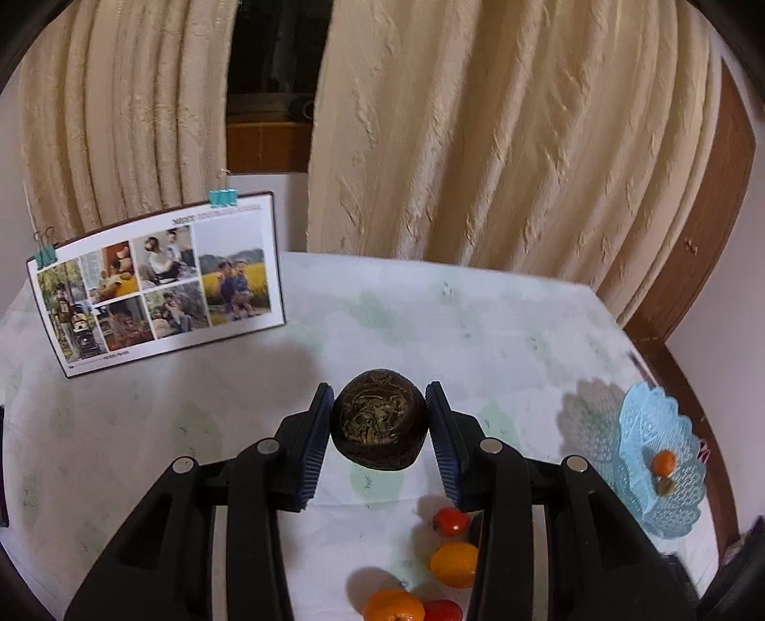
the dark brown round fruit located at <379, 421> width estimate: 4 centimeters
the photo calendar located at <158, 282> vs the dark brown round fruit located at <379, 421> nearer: The dark brown round fruit
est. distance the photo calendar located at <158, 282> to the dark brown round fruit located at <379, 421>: 25 centimeters
